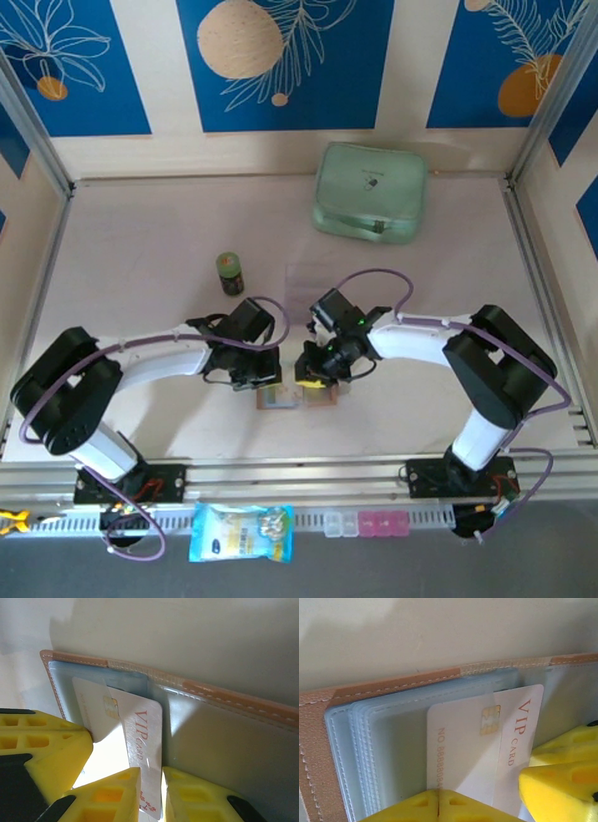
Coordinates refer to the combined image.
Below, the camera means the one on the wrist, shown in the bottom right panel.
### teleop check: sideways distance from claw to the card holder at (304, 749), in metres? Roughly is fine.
Roughly 0.04 metres to the left.

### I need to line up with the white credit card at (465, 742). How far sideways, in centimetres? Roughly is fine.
Estimate: 1 centimetre to the right.

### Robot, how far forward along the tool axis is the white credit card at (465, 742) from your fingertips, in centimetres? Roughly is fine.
The white credit card at (465, 742): 1 centimetre.

